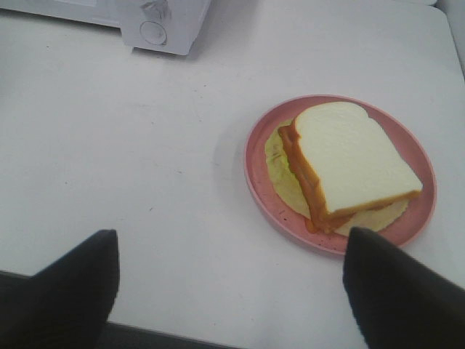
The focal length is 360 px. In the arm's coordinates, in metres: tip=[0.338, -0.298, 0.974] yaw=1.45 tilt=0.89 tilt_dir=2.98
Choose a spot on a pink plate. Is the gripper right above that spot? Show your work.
Pink plate: pixel (289, 222)
Spot straight below the gripper: (213, 329)
Offset right in the picture ~ 0.078 m
Offset up in the picture ~ 0.100 m
Picture right, in the arm's axes = (cos(yaw), sin(yaw)) = (cos(1.45), sin(1.45)) = (0.121, 0.993)
Picture up, in the arm's axes = (-sin(yaw), cos(yaw)) = (-0.993, 0.121)
Move = offset right * picture right + offset up * picture up = 0.078 * (0.121, 0.993) + 0.100 * (-0.993, 0.121) = (-0.090, 0.090) m
Goal = tip + move = (0.338, -0.298) + (-0.090, 0.090) = (0.248, -0.208) m
Length of the move = sqrt((-0.090)**2 + 0.090**2) = 0.127 m
Lined up (within 0.02 m)? 0.127 >= 0.02, so no
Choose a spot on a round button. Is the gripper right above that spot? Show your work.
Round button: pixel (152, 32)
Spot straight below the gripper: (213, 329)
Offset right in the picture ~ -0.087 m
Offset up in the picture ~ 0.356 m
Picture right, in the arm's axes = (cos(yaw), sin(yaw)) = (cos(1.45), sin(1.45)) = (0.121, 0.993)
Picture up, in the arm's axes = (-sin(yaw), cos(yaw)) = (-0.993, 0.121)
Move = offset right * picture right + offset up * picture up = -0.087 * (0.121, 0.993) + 0.356 * (-0.993, 0.121) = (-0.364, -0.043) m
Goal = tip + move = (0.338, -0.298) + (-0.364, -0.043) = (-0.026, -0.341) m
Length of the move = sqrt((-0.364)**2 + (-0.043)**2) = 0.367 m
Lined up (within 0.02 m)? 0.367 >= 0.02, so no
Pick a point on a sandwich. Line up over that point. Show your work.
Sandwich: pixel (338, 170)
Spot straight below the gripper: (213, 329)
Offset right in the picture ~ 0.122 m
Offset up in the picture ~ 0.141 m
Picture right, in the arm's axes = (cos(yaw), sin(yaw)) = (cos(1.45), sin(1.45)) = (0.121, 0.993)
Picture up, in the arm's axes = (-sin(yaw), cos(yaw)) = (-0.993, 0.121)
Move = offset right * picture right + offset up * picture up = 0.122 * (0.121, 0.993) + 0.141 * (-0.993, 0.121) = (-0.125, 0.138) m
Goal = tip + move = (0.338, -0.298) + (-0.125, 0.138) = (0.213, -0.160) m
Length of the move = sqrt((-0.125)**2 + 0.138**2) = 0.186 m
Lined up to begin with (within 0.02 m)? 0.186 >= 0.02, so no
